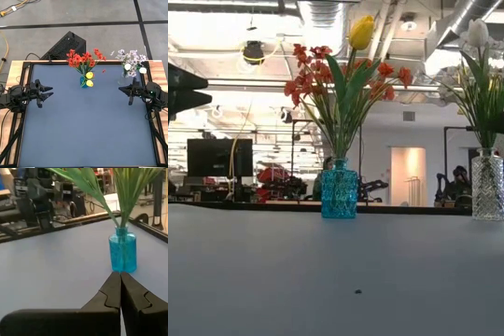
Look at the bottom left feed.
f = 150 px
Query: Tell me how far it is between the blue vase seen at (x=122, y=254) and the spot at (x=91, y=281).
(A) 5.7 cm (B) 9.8 cm
Result: B
Query: Give me the depth of the blue vase seen at (x=122, y=254).
(A) 80.2 cm (B) 52.5 cm (C) 34.4 cm
Result: C
Query: Estimate the distance between the camera and the spot at (x=52, y=210).
(A) 42.3 cm (B) 200.4 cm (C) 71.0 cm (D) 119.3 cm
Result: C
Query: Guess how far the spot at (x=139, y=181) is from the lens.
(A) 40.0 cm (B) 27.2 cm (C) 12.6 cm (D) 18.5 cm
Result: B
Query: Is the camera closer to the spot at (x=91, y=281) than to the spot at (x=52, y=237)?
(A) No (B) Yes
Result: B
Query: How far off is the spot at (x=140, y=254) from whoever took this picture?
(A) 173.4 cm (B) 86.4 cm (C) 43.0 cm (D) 21.4 cm
Result: C
Query: Please identify which of the spot at (x=72, y=295) and the spot at (x=65, y=270) is nearest the camera.
(A) the spot at (x=72, y=295) (B) the spot at (x=65, y=270)
Result: A
Query: Distance from the spot at (x=72, y=295) to the spot at (x=52, y=237)?
(A) 39.6 cm (B) 85.8 cm
Result: A
